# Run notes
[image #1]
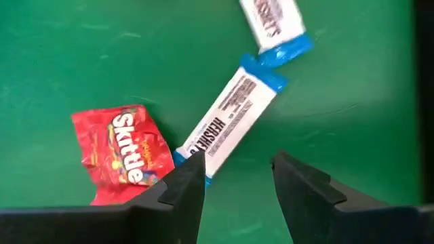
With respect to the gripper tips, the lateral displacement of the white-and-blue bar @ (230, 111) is 4 millimeters to the left.
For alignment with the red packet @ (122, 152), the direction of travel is left.
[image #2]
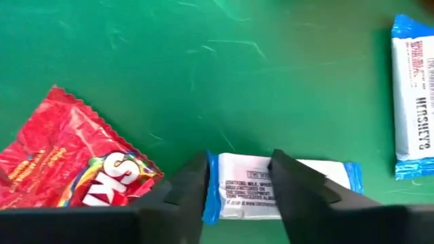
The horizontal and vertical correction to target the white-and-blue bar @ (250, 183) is 2 millimeters to the right and 4 millimeters down.
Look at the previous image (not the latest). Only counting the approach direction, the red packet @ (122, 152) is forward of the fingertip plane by 34 millimeters.
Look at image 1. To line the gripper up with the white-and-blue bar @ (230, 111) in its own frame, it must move 12 millimeters up.
